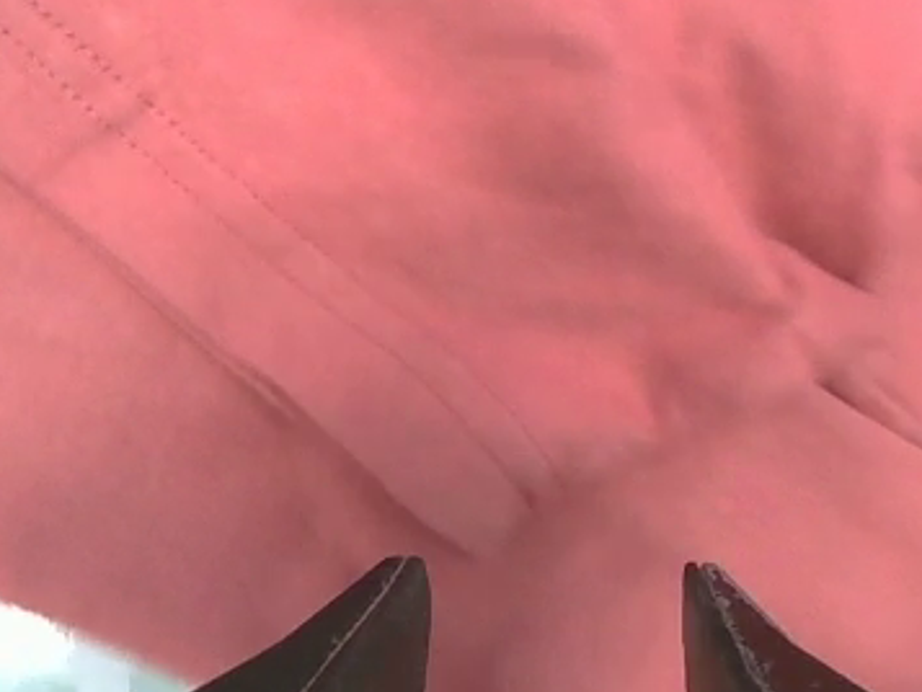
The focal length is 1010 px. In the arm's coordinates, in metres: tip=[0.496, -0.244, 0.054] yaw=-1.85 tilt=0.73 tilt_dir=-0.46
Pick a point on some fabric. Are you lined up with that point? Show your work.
Fabric: at (863, 200)
Where the gripper would land if it went straight down: (529, 527)
Gap right in the image ≈ 0.060 m
Gap up in the image ≈ 0.058 m
Image right, in the arm's axes = (cos(yaw), sin(yaw)) = (cos(-1.85), sin(-1.85)) = (-0.276, -0.961)
Image up, in the arm's axes = (-sin(yaw), cos(yaw)) = (0.961, -0.276)
Move = gap right · image right + gap up · image up = 0.060 · (-0.276, -0.961) + 0.058 · (0.961, -0.276) = (0.039, -0.074) m
Target = tip + move = (0.496, -0.244) + (0.039, -0.074) = (0.535, -0.318) m
Distance to move = √(0.039² + (-0.074)²) = 0.084 m
Lined up (within 0.02 m)? 0.084 ≥ 0.02, so no
